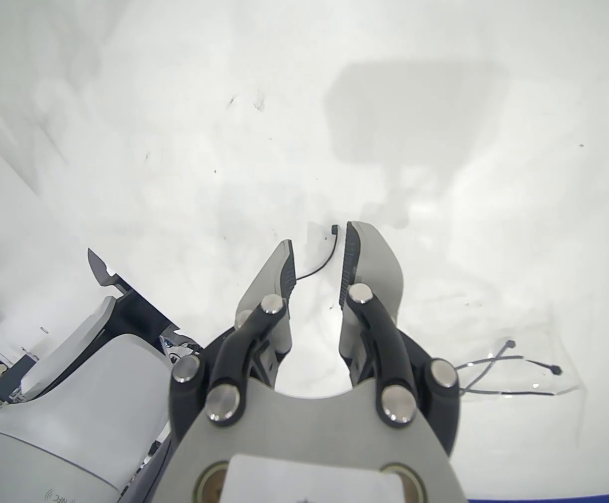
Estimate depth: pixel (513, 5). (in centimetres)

~6.9 centimetres.

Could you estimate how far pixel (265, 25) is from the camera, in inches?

~3.7 inches.

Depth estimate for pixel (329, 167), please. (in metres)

~0.122 metres.

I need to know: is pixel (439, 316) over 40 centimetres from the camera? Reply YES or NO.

NO.

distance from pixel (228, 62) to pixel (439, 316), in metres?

~0.191 metres.

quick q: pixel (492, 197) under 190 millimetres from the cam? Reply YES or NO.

YES.

